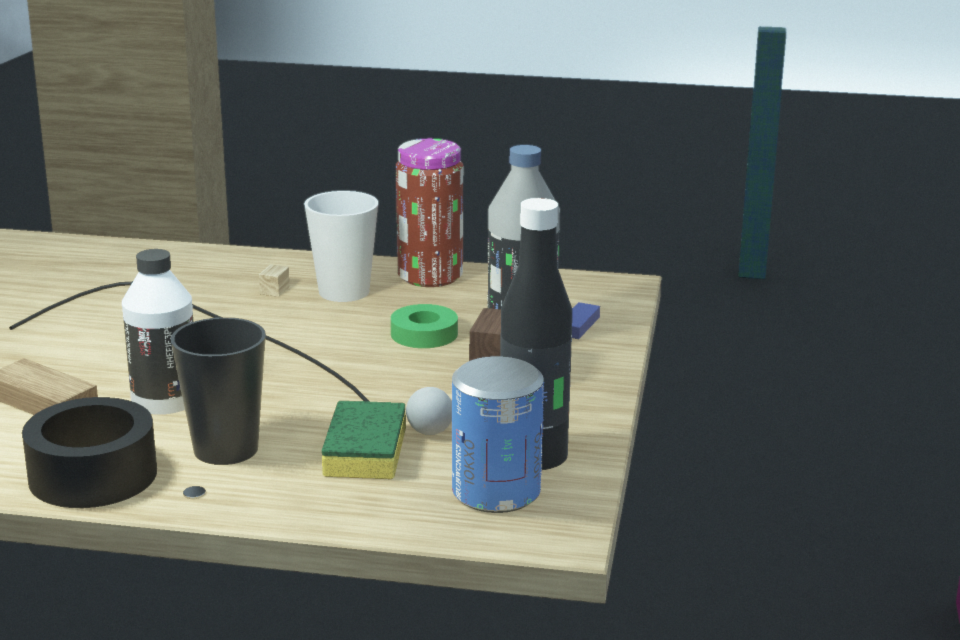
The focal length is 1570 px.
What's the z-distance of the block at <583, 318> from the camera? (Unit: feet) Leave out the unit. -> 5.3
Please identify which of the cup at <221, 386> and point <853, 284> is nearest the camera. -> cup at <221, 386>
Which one is less deep in the scene, point <371, 255> or point <53, 61>? -> point <371, 255>
What is the depth value of point <331, 200>? (Unit: feet) Leave out the unit. -> 5.5
Estimate how far from the lens point <581, 332> is. (Unit: feet) Leave out the unit. -> 5.2
